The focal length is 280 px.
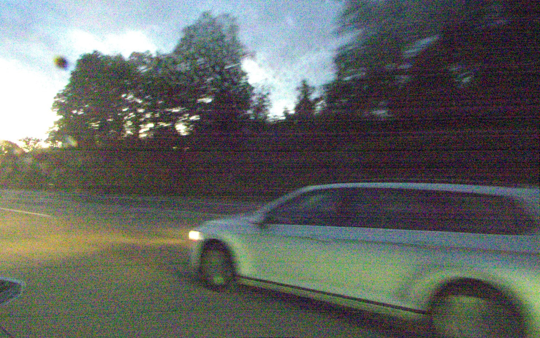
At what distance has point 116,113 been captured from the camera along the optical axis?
61916mm

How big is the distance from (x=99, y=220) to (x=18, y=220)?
105 inches

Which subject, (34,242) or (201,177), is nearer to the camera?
(34,242)

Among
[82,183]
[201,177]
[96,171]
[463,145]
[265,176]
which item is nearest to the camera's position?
[463,145]

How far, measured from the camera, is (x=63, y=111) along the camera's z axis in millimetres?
57425

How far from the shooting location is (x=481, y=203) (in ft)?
7.85

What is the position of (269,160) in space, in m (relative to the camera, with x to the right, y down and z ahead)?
(-0.13, -1.25, 26.18)

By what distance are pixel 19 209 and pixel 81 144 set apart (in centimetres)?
5461

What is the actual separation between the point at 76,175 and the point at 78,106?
738 inches

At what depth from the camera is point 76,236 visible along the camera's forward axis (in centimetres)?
699

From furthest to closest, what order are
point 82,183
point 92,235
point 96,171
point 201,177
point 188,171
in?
point 96,171 → point 82,183 → point 188,171 → point 201,177 → point 92,235

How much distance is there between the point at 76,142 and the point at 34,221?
2543 inches

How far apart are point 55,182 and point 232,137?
25.3 metres

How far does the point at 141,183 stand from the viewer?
29.2 metres

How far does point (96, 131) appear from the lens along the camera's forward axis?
57.6 m

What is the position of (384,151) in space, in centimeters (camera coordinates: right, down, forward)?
(829, -160, 2006)

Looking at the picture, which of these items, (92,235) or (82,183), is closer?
(92,235)

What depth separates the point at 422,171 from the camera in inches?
714

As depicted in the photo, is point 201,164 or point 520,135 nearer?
point 520,135

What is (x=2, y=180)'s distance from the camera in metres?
59.4

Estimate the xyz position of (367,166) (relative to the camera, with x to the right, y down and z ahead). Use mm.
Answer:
(7041, -526, 20034)

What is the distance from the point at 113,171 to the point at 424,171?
38.7m

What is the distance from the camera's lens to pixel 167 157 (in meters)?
49.2
